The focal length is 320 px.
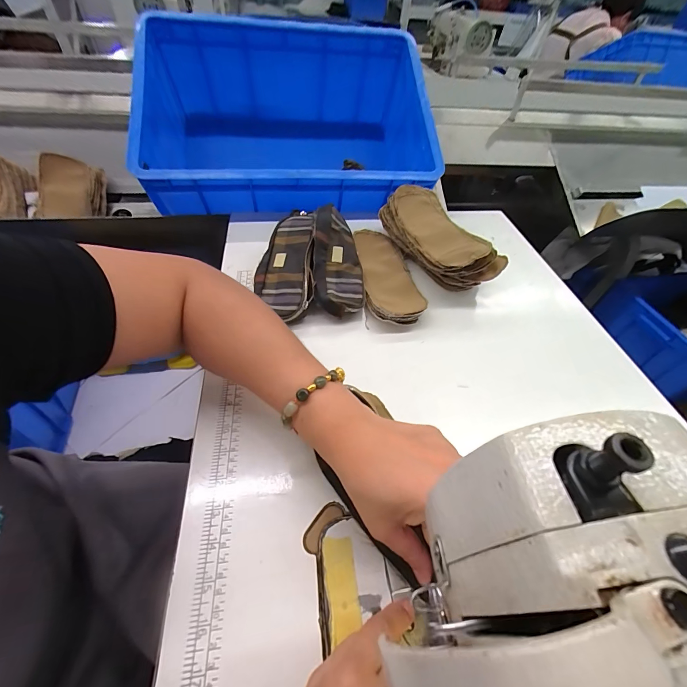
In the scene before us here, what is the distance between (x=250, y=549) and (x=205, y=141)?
0.855 meters

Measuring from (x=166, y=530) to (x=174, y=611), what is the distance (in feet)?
0.358

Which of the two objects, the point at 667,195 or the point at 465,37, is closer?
the point at 667,195

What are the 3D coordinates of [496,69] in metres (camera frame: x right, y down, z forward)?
(0.738, -1.316, 1.555)

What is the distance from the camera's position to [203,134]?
75.1cm

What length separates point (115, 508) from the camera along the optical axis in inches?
14.02

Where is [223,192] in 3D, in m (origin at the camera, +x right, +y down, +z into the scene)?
(-0.203, -0.256, 0.548)

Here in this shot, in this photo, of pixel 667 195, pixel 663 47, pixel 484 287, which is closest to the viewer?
pixel 484 287

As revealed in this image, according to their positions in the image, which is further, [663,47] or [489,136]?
[663,47]

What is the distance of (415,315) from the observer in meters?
0.425

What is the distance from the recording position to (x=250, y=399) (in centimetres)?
35.0

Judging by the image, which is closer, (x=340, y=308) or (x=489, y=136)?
(x=340, y=308)

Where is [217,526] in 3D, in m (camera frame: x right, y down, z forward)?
(-0.106, 0.154, 0.272)

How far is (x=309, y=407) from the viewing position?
256mm

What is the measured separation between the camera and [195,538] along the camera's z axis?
0.265m

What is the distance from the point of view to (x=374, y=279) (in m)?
0.482

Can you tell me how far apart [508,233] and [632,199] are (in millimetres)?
571

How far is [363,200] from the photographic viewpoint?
0.598 meters

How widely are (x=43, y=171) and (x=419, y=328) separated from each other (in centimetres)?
77.5

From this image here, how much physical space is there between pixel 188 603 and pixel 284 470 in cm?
11.4

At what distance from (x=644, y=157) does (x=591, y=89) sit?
11.96 inches

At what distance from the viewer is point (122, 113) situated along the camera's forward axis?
734 millimetres

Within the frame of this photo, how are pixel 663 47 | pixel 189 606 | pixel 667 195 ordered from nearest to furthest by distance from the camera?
pixel 189 606
pixel 667 195
pixel 663 47
